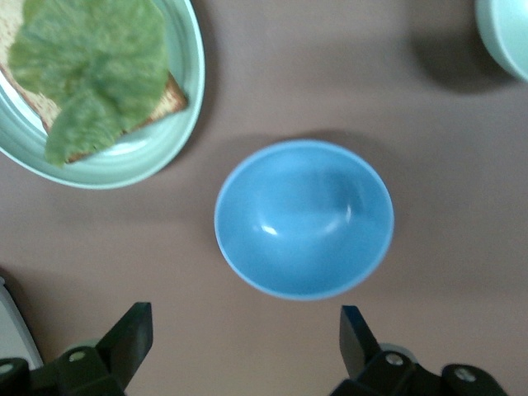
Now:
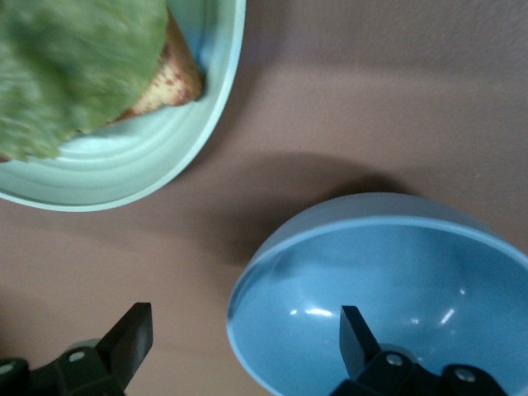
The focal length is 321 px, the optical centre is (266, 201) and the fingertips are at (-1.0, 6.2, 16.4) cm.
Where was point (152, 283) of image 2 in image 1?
[164, 247]
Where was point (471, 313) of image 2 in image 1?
[353, 221]
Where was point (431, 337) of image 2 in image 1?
[332, 240]
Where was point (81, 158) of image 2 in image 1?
[115, 157]
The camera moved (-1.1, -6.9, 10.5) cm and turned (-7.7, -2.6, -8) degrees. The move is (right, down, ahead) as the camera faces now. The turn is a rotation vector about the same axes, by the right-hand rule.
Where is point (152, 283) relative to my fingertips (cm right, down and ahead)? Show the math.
Match in image 1: (164, 247)
Lens distortion: small
Corrected for the turn = (164, 247) rotated by (7.7, 2.6, 8) degrees = (178, 190)
Shift in y = 190 - 283 = -93 px
Pixels from centre = 190 - 201 = -11 px
Depth = (focal length * move down - pixels from centre * move ahead) / shift = (321 * (-6.9) - (-11) * 10.5) / (-93) = (-2214.9 - (-115.5)) / (-93) = -2099.4 / (-93) = 22.6 cm
Right of the camera = (x - centre x) * depth / focal length = (152 - 266) * 22.6 / 321 = -8.0 cm
Down from the camera = (y - centre y) * depth / focal length = (283 - 201) * 22.6 / 321 = 5.8 cm
Offset = (right, down, depth) - fingertips = (-8.0, 5.8, 22.6) - (-1.0, 6.2, 16.4) = (-7.0, -0.4, 6.2) cm
Between the fingers? no
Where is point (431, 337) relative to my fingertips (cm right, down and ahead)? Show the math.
Match in image 1: (332, 240)
Lens distortion: small
Corrected for the turn = (332, 240) rotated by (7.7, 2.6, 8) degrees = (344, 207)
Shift in y = 207 - 337 = -130 px
Pixels from centre = 207 - 201 = 6 px
Depth = (focal length * move down - pixels from centre * move ahead) / shift = (321 * (-6.9) - 6 * 10.5) / (-130) = (-2214.9 - 63) / (-130) = -2277.9 / (-130) = 17.5 cm
Right of the camera = (x - centre x) * depth / focal length = (431 - 266) * 17.5 / 321 = 9.0 cm
Down from the camera = (y - centre y) * depth / focal length = (337 - 201) * 17.5 / 321 = 7.4 cm
Offset = (right, down, depth) - fingertips = (9.0, 7.4, 17.5) - (-1.0, 6.2, 16.4) = (10.0, 1.2, 1.1) cm
Between the fingers? no
